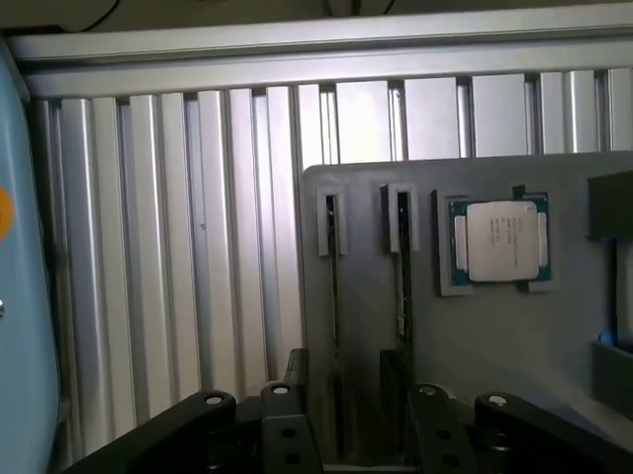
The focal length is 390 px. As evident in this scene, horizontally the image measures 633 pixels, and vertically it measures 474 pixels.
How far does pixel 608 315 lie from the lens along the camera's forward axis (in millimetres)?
218

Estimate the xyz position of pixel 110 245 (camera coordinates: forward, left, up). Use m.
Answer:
(0.223, 0.119, -0.002)

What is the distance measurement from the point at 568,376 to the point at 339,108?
0.201m

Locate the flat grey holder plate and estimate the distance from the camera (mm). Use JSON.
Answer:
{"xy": [367, 267], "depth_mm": 219}

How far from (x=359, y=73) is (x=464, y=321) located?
0.154 m

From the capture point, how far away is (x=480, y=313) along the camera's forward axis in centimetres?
21.8

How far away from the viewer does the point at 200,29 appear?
221mm

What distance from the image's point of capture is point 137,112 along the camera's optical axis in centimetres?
22.2

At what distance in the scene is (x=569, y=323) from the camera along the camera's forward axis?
0.218m

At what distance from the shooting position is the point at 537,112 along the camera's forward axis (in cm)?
22.5

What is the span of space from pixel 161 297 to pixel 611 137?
0.276 m

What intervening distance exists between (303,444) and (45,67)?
25.6 cm

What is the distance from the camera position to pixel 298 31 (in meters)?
0.221

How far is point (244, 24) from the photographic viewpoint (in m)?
0.222

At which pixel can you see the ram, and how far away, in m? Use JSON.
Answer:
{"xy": [334, 295], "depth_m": 0.219}

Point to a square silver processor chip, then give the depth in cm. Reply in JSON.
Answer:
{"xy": [497, 241], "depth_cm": 20.5}

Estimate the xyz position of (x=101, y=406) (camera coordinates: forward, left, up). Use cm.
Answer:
(22.4, 12.5, -9.6)
